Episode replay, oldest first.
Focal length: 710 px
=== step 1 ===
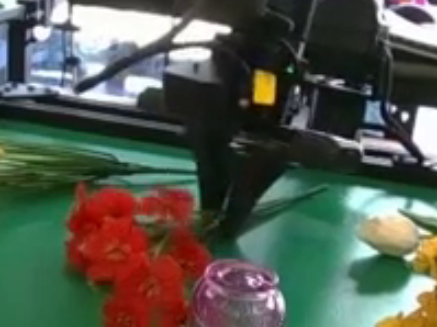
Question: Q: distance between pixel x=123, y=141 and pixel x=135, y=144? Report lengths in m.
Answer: about 0.012 metres

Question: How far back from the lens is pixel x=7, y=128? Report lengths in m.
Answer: about 0.758 metres

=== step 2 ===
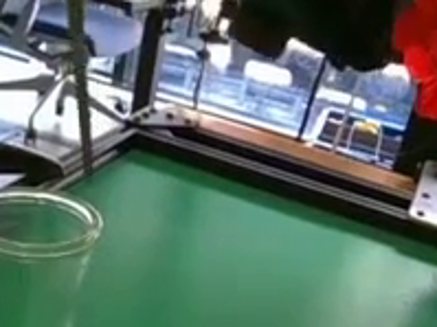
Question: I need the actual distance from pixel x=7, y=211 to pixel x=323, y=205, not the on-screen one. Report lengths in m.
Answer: about 0.457 metres

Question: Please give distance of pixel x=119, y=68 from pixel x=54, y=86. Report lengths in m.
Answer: about 0.286 metres

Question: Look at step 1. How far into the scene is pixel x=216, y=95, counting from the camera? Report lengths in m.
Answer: about 0.496 metres

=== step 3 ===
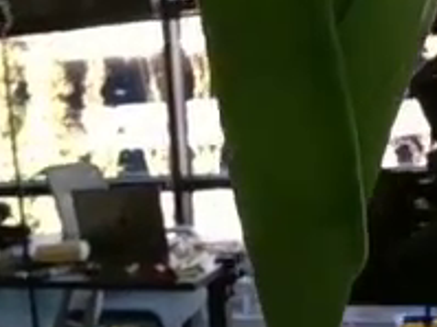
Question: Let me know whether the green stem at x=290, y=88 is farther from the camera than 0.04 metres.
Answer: yes

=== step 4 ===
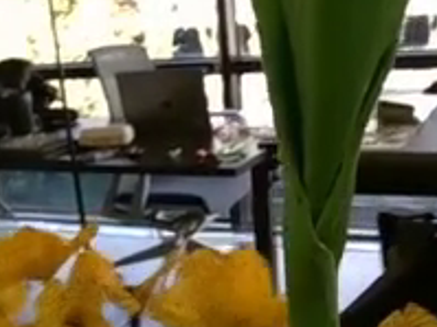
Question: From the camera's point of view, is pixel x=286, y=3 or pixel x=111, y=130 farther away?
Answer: pixel x=111, y=130

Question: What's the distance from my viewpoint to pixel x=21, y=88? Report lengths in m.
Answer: about 2.533 metres

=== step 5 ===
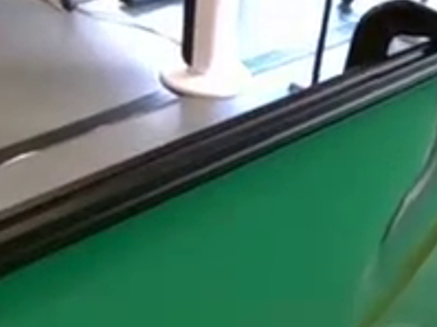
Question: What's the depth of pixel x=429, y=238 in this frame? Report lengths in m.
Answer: about 0.216 metres

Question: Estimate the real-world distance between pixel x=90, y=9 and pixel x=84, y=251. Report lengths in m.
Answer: about 2.504 metres

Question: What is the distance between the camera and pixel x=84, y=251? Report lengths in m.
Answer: about 0.319 metres

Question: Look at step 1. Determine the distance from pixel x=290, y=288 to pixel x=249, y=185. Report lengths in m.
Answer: about 0.084 metres

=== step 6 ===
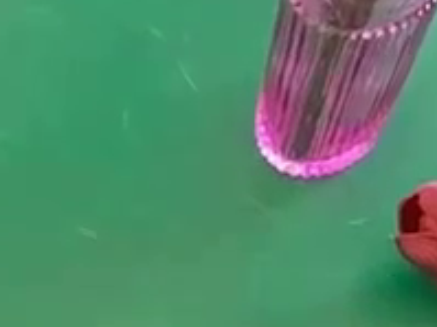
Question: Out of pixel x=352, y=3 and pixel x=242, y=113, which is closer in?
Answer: pixel x=352, y=3

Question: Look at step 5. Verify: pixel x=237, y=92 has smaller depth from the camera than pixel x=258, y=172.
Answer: no

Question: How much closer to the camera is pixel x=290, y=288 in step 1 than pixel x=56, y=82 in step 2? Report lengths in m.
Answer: 2.593 metres

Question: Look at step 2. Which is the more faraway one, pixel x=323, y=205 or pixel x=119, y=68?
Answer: pixel x=119, y=68

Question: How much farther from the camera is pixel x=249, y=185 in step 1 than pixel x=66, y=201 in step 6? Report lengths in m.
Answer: 0.284 metres

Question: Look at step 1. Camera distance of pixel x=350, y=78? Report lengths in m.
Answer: about 0.713 metres

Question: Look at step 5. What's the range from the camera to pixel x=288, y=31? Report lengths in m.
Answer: about 2.556 metres

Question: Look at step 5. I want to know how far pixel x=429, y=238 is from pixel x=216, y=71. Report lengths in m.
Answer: about 1.974 metres

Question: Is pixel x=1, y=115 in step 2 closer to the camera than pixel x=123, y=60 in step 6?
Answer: no

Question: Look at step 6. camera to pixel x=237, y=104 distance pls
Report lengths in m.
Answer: about 0.279 metres

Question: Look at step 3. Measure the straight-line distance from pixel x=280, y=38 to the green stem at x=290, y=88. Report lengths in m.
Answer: about 0.006 metres

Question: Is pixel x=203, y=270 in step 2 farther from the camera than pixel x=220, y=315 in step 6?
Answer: yes

